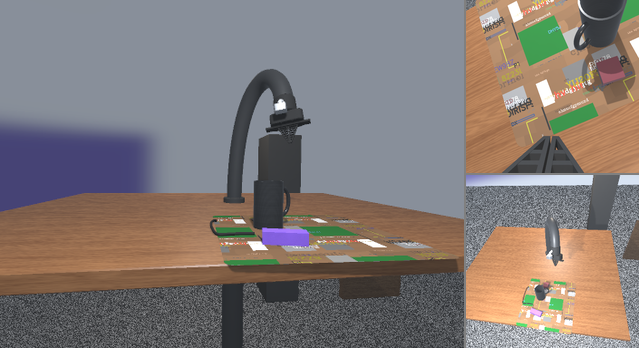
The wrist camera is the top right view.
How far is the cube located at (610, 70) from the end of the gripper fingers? 0.199 metres
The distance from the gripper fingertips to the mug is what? 0.266 metres
